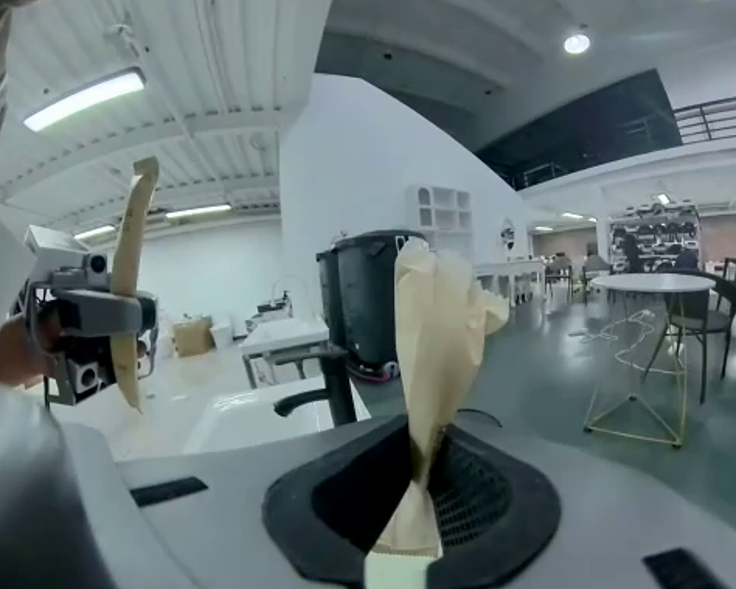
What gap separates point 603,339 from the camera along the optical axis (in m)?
1.452

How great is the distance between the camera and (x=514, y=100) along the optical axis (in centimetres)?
472.7

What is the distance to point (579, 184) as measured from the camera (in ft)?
12.433

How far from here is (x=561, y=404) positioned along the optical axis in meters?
0.900

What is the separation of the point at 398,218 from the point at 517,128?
596.6 cm

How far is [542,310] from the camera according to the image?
9.655 feet

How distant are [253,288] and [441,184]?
4.345 meters

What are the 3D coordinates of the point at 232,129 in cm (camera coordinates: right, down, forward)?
(-148.9, -168.1, 208.5)

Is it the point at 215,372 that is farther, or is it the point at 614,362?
the point at 215,372

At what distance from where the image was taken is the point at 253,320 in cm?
216.4

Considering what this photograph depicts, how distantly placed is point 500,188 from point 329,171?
314.7 cm

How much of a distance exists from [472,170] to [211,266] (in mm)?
5481

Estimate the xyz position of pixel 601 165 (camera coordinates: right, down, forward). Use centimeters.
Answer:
(486.9, -292.4, 310.8)

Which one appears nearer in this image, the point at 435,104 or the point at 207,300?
the point at 207,300

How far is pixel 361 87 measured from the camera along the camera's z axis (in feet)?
9.134

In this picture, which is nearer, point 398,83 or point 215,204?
point 215,204

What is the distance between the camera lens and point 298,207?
6.421 ft

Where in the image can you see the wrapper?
[433, 333]
